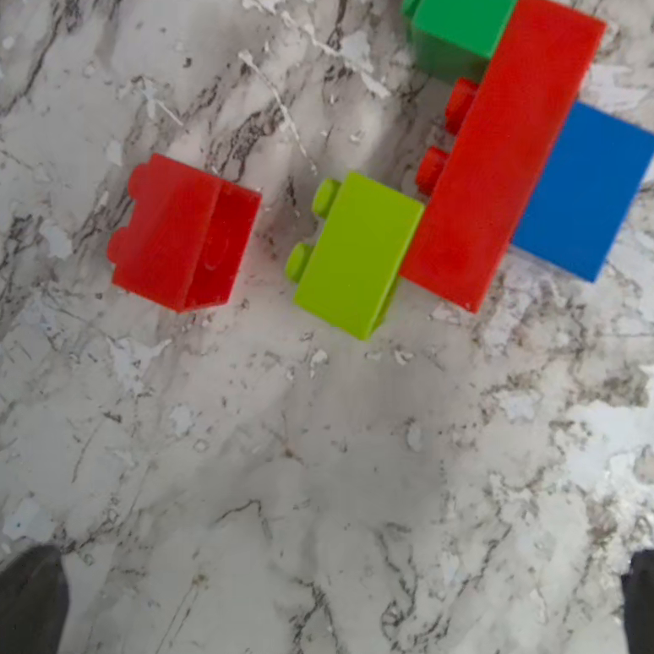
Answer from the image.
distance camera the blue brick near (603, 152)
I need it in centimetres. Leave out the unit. 11.9
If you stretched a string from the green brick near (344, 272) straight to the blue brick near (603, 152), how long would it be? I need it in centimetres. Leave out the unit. 6.0
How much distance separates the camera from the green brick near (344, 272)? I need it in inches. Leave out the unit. 5.0
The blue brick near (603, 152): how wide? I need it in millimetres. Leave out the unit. 19
